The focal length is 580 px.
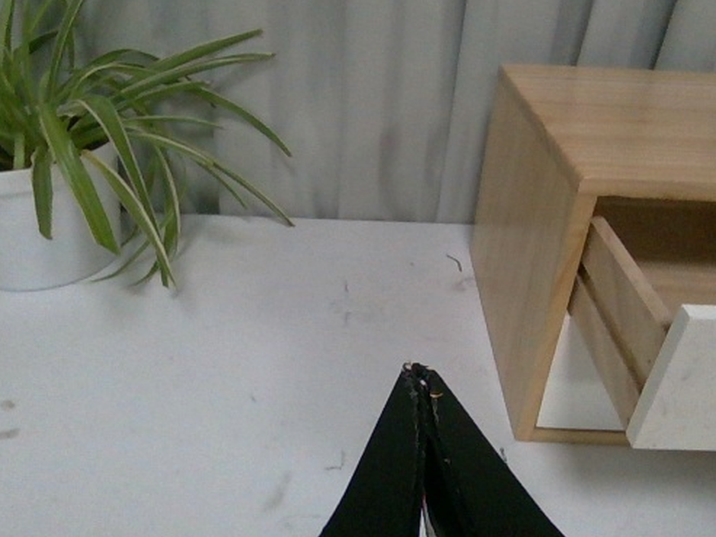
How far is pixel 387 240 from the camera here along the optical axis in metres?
0.669

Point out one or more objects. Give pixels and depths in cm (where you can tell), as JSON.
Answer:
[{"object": "potted plant", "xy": [31, 177]}, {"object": "cabinet", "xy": [533, 224], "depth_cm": 39.7}]

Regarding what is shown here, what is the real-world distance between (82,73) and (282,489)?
43.8 centimetres

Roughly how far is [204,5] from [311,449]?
43.9 centimetres

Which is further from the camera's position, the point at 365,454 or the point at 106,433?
the point at 106,433

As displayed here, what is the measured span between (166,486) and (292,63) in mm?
419

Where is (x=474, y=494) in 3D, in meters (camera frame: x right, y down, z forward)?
(0.014, 0.027, 0.070)

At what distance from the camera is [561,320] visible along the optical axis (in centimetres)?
35.9

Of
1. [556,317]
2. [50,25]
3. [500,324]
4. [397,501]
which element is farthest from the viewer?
[50,25]

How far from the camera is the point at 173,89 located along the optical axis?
581mm

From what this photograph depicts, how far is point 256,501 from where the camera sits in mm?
376

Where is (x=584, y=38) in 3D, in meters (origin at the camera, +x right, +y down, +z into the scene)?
(0.221, -0.224, 0.553)

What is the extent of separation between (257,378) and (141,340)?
114mm

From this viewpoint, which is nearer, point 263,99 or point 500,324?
point 500,324

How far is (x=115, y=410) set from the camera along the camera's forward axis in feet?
1.436

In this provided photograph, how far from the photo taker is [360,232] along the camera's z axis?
2.234 ft

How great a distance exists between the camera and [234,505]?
0.374 m

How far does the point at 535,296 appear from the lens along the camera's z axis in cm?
38.6
